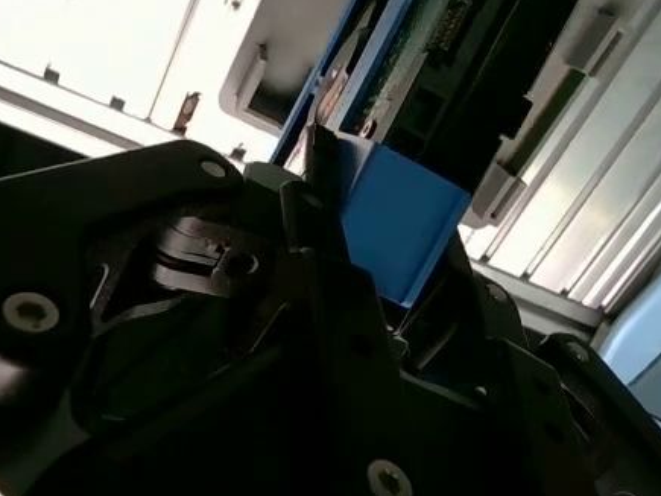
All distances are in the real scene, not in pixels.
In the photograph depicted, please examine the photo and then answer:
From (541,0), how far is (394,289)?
65 mm

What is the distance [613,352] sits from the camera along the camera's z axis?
0.47 meters

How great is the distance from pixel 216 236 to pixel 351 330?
0.04m

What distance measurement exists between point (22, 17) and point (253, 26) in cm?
13.1

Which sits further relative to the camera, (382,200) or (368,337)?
(382,200)

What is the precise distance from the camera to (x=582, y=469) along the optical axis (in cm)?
8.3

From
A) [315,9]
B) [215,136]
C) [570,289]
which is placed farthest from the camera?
[570,289]

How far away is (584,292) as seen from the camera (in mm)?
480

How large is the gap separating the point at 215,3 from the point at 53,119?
122 mm

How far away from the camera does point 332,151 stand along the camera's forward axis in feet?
0.47

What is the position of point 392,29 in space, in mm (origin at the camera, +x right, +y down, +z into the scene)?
(16, -55, 151)

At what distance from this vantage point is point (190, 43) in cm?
35.4

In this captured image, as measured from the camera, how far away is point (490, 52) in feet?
0.39

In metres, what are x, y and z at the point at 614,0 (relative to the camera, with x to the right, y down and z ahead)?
(0.171, -0.149, 0.357)

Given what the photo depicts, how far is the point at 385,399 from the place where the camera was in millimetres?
77

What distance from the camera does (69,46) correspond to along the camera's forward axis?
345mm

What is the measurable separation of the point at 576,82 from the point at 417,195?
0.994 feet

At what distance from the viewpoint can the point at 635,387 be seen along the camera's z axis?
490 mm

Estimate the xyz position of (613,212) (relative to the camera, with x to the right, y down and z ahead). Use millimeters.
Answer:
(211, -27, 447)

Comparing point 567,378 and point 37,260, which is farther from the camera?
point 567,378

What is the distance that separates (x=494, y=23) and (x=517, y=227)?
13.46 inches

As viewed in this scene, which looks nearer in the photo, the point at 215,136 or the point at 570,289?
the point at 215,136

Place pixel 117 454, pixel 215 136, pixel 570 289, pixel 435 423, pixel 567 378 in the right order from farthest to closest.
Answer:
pixel 570 289, pixel 215 136, pixel 567 378, pixel 435 423, pixel 117 454
